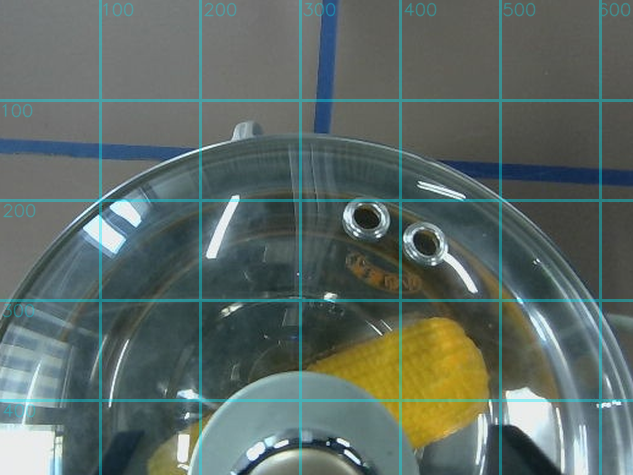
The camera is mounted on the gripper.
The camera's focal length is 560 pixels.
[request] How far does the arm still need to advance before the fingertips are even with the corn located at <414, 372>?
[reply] Close to 82mm.
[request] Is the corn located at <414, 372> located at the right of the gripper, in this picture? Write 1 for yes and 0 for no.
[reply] 1
